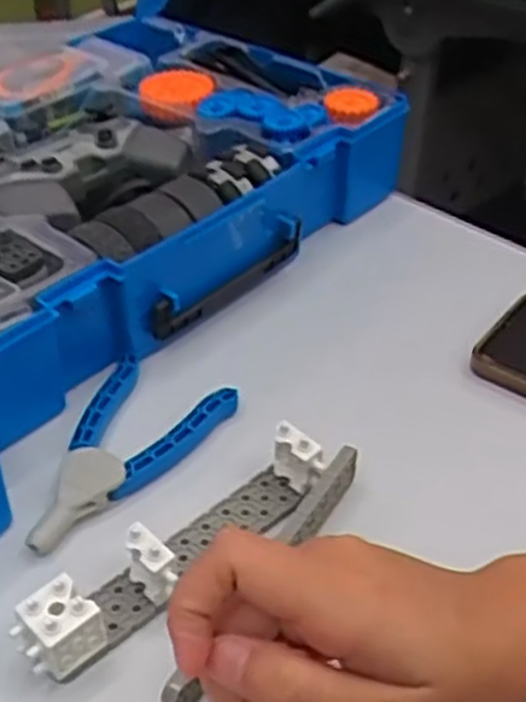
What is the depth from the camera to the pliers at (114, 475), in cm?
42.4
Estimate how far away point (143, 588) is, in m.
0.358
